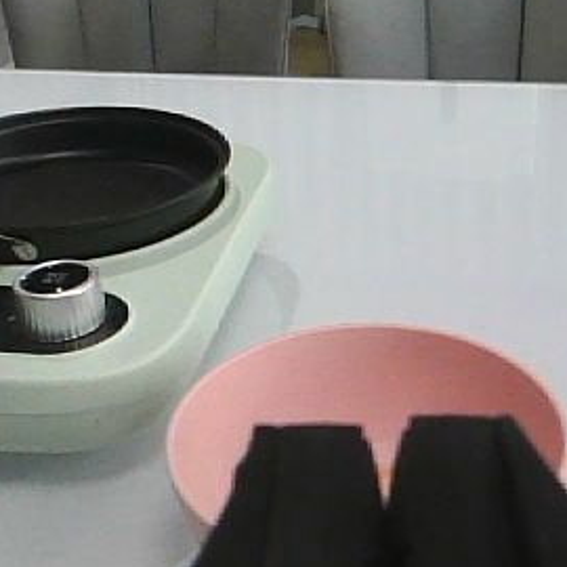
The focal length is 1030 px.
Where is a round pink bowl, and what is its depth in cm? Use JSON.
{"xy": [370, 376], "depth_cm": 39.1}
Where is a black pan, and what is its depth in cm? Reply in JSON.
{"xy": [61, 183], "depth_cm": 54.5}
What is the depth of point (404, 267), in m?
0.573
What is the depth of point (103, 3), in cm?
178.2
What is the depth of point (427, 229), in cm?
62.0
